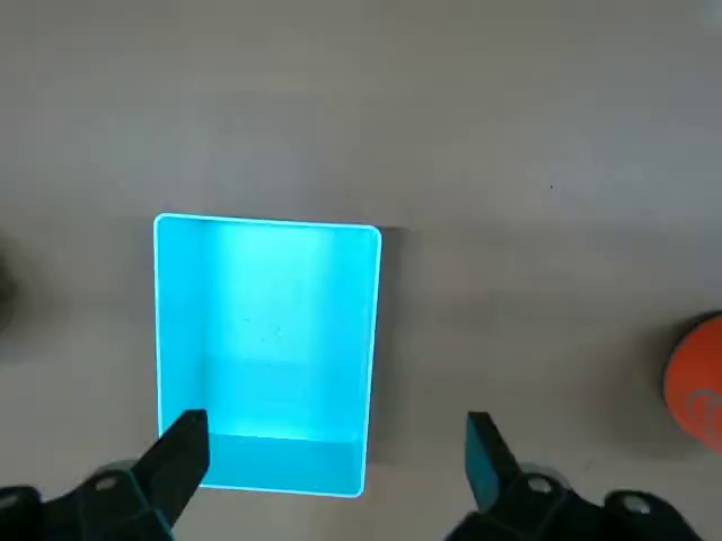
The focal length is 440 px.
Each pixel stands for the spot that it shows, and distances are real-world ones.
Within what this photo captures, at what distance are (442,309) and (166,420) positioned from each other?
1.189ft

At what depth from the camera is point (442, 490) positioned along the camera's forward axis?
62.2 cm

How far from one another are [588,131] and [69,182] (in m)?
0.651

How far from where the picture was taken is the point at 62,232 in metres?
0.563

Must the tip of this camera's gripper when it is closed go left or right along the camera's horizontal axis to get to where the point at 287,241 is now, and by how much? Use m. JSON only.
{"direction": "left", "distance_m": 0.089}

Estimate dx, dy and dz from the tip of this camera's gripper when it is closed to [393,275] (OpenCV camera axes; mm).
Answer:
(47, -52, 411)

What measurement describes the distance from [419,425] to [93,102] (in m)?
0.592

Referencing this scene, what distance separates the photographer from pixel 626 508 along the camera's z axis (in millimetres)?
87

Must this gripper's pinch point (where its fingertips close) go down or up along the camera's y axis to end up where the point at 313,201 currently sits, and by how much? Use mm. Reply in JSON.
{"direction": "up", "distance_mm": 146}

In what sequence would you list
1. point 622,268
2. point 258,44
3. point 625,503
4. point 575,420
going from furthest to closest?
point 575,420
point 622,268
point 258,44
point 625,503

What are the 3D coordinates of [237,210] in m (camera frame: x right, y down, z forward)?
(-0.159, -0.084, 0.554)

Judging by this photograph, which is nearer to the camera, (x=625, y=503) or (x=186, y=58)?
(x=625, y=503)

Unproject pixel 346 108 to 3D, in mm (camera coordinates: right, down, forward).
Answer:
(-19, -204, 530)

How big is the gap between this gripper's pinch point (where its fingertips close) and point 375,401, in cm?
45.9

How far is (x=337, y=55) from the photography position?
1.704ft

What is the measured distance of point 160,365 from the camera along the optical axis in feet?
1.594

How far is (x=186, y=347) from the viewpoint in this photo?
0.541 m

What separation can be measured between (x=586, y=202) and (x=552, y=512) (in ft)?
1.763

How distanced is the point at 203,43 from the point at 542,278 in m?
0.510

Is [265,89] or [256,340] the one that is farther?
[256,340]

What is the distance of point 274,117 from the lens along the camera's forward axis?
53.3 centimetres

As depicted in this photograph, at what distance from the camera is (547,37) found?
0.512m

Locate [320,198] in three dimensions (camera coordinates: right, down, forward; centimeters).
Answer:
(-5.3, -9.8, 55.0)

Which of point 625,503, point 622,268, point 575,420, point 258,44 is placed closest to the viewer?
point 625,503

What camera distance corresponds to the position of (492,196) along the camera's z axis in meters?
0.547

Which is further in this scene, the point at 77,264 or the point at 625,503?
the point at 77,264

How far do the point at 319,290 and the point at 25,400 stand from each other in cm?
44.6
